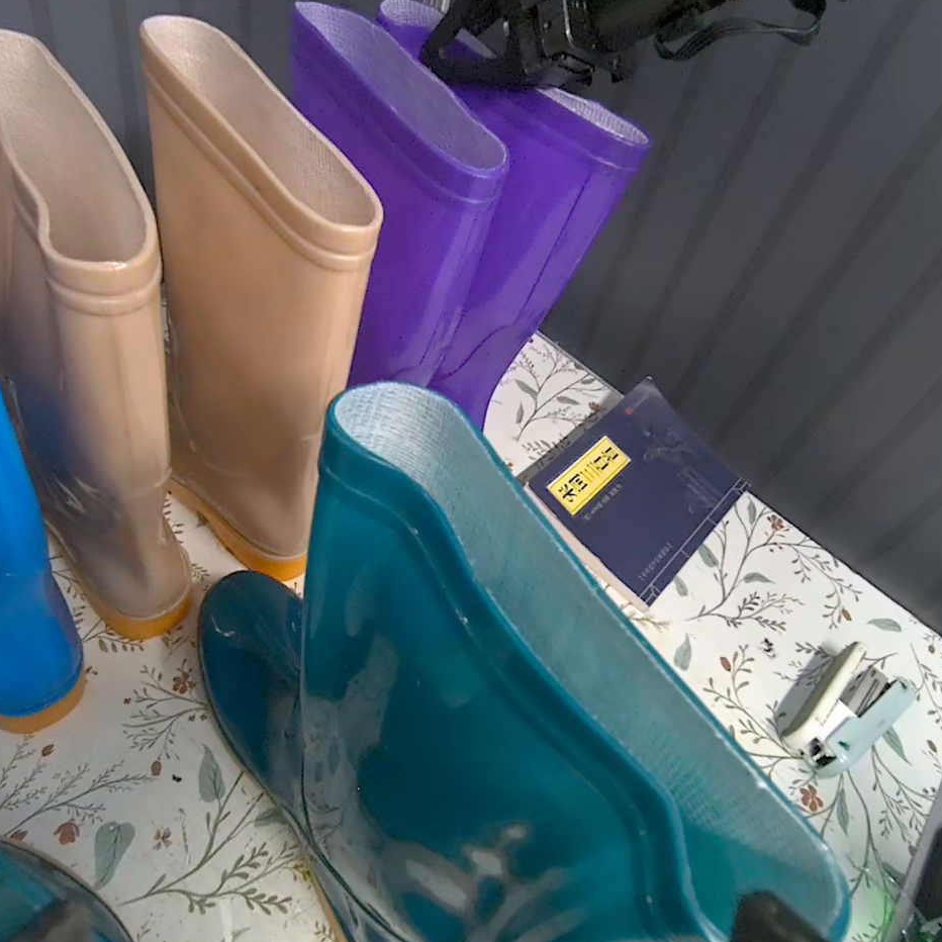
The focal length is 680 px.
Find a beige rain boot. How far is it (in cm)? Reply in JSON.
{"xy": [268, 208], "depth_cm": 27.3}
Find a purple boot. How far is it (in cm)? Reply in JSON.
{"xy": [382, 107], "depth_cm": 31.2}
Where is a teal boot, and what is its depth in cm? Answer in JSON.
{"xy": [538, 819], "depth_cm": 17.8}
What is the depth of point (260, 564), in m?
0.46
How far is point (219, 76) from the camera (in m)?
0.31
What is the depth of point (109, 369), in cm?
24.9
